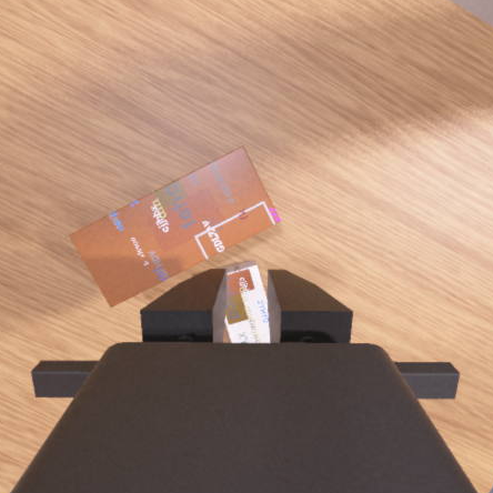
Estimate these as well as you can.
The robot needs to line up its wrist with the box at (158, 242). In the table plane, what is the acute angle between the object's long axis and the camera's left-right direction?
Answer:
Approximately 27°.
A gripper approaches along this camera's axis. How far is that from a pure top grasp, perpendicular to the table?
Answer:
Approximately 9°.
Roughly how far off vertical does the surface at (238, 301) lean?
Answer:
Approximately 90°.
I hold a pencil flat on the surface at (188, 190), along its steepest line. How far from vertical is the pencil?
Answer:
Approximately 90°.
